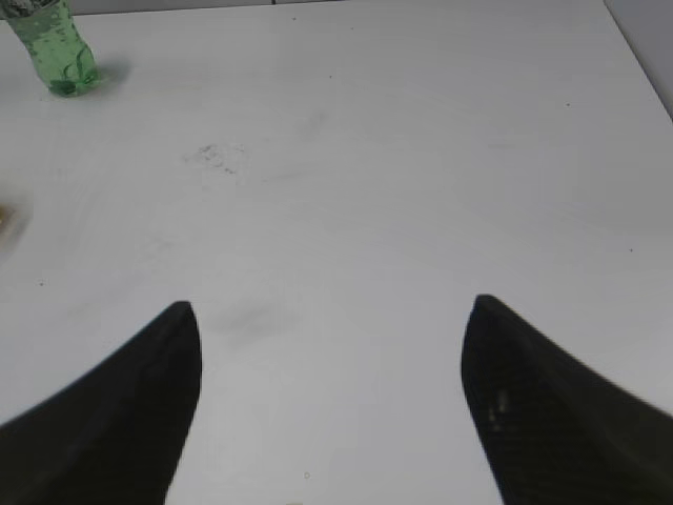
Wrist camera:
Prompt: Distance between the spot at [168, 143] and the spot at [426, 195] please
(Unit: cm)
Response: From the spot at [168, 143] to the spot at [426, 195] it is 25.4 cm.

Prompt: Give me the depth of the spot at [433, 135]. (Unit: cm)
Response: From the lens, the spot at [433, 135] is about 48.5 cm away.

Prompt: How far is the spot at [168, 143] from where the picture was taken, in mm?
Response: The camera is separated from the spot at [168, 143] by 504 mm.

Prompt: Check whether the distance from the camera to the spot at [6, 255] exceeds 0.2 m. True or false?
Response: true

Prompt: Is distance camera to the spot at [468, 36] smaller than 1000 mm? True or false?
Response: true

